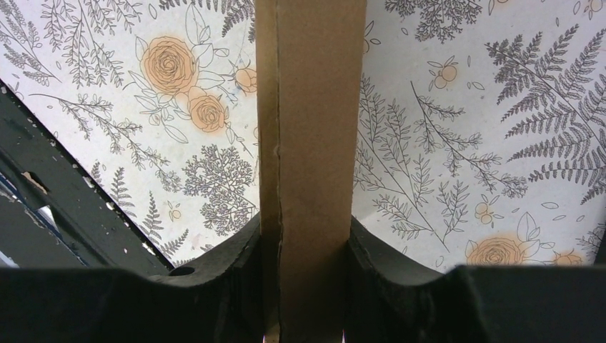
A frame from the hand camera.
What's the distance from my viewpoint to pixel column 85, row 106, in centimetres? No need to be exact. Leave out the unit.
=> 23
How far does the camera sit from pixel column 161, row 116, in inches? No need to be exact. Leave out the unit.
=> 9
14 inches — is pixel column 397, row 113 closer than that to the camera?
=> yes
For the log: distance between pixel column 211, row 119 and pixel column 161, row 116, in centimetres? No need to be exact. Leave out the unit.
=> 4
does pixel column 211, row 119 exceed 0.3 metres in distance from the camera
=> no
